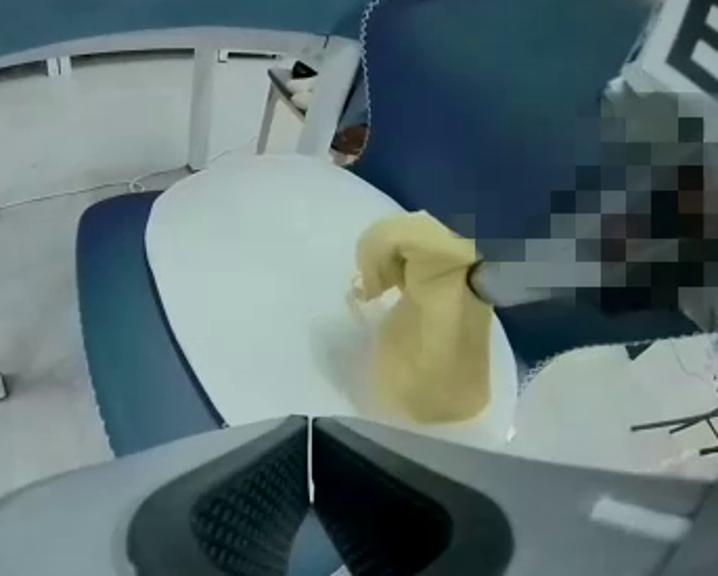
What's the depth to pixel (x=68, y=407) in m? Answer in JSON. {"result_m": 0.450}
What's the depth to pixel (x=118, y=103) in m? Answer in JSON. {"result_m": 0.989}
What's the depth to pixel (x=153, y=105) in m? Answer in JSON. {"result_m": 1.065}
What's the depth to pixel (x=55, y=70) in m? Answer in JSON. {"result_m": 0.938}
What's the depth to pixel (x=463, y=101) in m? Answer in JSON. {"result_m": 0.331}
